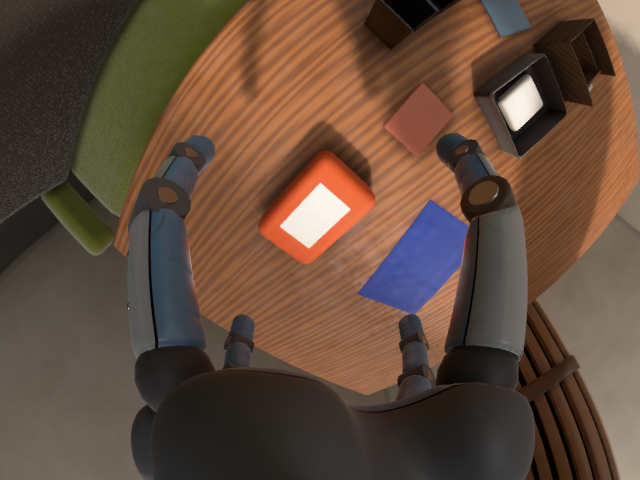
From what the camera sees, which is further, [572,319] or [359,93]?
[572,319]

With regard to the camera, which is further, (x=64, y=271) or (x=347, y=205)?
(x=64, y=271)

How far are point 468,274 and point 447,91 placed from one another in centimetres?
31.7

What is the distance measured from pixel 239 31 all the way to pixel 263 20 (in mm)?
35

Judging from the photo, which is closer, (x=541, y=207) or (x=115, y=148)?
(x=541, y=207)

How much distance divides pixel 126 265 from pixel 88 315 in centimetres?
40.5

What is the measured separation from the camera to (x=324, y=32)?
0.225 metres

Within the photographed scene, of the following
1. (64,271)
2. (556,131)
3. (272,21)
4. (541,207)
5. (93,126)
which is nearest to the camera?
(272,21)

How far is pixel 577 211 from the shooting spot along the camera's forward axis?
0.327 metres

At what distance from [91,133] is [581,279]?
3161 mm

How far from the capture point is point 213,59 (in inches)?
9.43

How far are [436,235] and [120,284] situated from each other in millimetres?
1459

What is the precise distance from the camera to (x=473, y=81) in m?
0.241

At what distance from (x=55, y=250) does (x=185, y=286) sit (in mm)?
1530

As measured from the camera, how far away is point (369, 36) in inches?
8.85

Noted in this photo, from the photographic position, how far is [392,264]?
1.333 feet

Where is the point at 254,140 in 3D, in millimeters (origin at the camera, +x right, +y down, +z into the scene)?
(-90, -137, 304)

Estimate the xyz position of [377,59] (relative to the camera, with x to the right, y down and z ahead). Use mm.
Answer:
(73, -230, 242)

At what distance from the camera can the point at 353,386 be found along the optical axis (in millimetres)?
670

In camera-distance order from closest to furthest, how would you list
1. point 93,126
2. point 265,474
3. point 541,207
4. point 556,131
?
point 265,474
point 556,131
point 541,207
point 93,126

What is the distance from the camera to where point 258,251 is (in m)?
0.400

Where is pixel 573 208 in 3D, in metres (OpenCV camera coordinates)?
(0.573, -0.071, 0.324)

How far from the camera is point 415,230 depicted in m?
0.369
